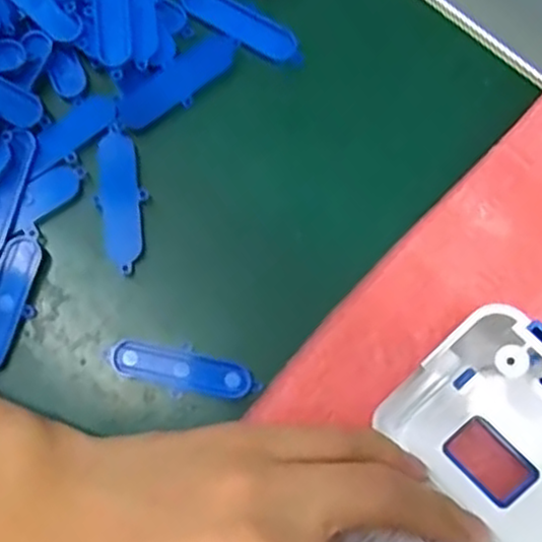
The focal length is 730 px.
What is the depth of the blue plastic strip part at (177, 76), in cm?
29.4
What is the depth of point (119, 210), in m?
0.287
